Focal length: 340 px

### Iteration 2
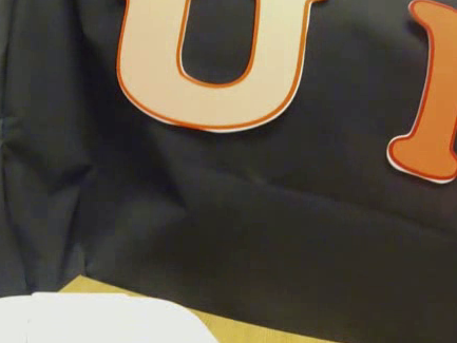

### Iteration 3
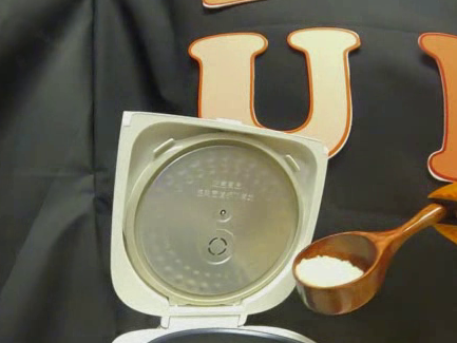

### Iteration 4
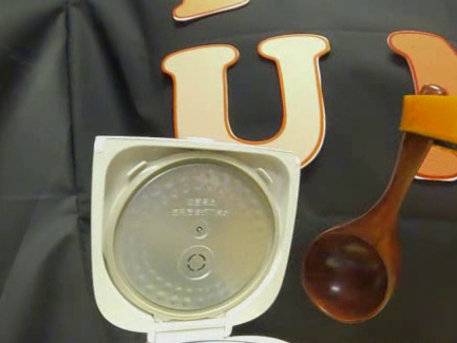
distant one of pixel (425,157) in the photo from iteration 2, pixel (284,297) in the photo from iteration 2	pixel (284,297) in the photo from iteration 2
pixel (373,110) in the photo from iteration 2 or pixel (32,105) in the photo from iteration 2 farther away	pixel (32,105) in the photo from iteration 2
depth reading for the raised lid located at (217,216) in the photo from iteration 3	14.5 in
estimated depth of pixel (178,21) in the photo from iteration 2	19.0 in
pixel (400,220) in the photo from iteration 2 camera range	18.2 in
